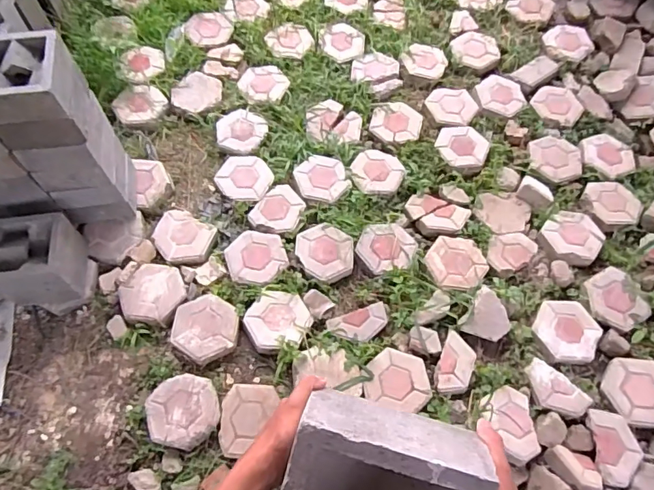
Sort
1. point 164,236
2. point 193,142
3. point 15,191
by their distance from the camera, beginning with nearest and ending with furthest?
point 15,191 → point 164,236 → point 193,142

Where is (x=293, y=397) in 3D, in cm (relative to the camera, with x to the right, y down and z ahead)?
(-3.7, 17.2, 53.7)

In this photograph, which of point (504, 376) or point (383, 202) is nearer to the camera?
point (504, 376)

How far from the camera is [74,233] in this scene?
1448 millimetres

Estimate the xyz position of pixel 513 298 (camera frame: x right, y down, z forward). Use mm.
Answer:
(598, 171, 1544)

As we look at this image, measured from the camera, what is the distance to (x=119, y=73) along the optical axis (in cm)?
182.6

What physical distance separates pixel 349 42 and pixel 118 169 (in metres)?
1.062

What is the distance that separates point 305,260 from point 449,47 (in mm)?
1120

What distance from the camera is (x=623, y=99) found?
1823 millimetres

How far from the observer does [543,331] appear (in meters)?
1.530

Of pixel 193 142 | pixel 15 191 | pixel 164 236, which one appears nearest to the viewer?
pixel 15 191

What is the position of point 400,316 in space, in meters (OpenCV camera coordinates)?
(0.233, 0.229, 1.537)

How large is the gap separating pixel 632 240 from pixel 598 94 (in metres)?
0.622

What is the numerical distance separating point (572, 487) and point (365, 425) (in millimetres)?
1162

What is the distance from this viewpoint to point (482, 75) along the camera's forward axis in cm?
195.9

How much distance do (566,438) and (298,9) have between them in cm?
185.5

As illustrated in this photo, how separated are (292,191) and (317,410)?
1274 millimetres

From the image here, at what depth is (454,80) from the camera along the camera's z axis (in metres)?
1.943

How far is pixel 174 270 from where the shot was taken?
5.118 feet

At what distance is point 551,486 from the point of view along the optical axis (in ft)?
4.403

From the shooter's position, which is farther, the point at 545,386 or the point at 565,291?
the point at 565,291

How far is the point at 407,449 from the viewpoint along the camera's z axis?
1.535ft
